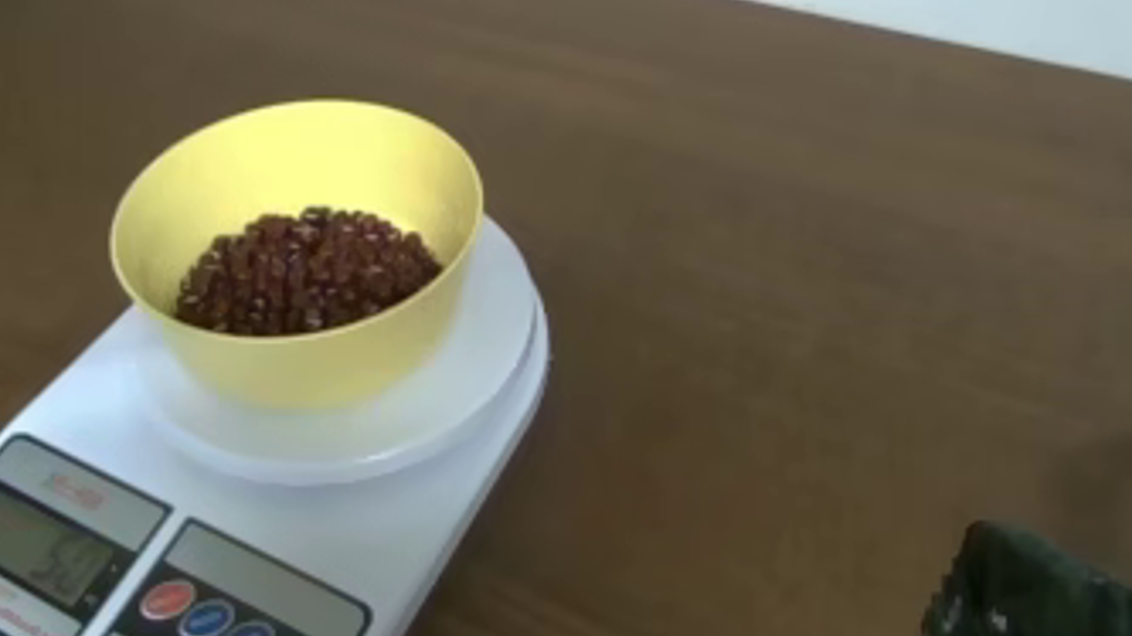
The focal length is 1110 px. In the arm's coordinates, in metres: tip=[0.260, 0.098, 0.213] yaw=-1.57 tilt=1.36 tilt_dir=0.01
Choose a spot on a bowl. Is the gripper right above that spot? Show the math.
Bowl: pixel (324, 151)
Where the gripper would land: below the picture
Error right in the picture ≈ -0.047 m
Error up in the picture ≈ 0.272 m
Picture right, in the arm's axes = (cos(yaw), sin(yaw)) = (cos(-1.57), sin(-1.57)) = (0.001, -1.000)
Picture up, in the arm's axes = (-sin(yaw), cos(yaw)) = (1.000, 0.001)
Move = error right × picture right + error up × picture up = -0.047 × (0.001, -1.000) + 0.272 × (1.000, 0.001) = (0.272, 0.047) m
Goal = tip + move = (0.260, 0.098) + (0.272, 0.047) = (0.532, 0.145) m
Distance to move = √(0.272² + 0.047²) = 0.276 m
Lined up (within 0.02 m)? 0.276 ≥ 0.02, so no
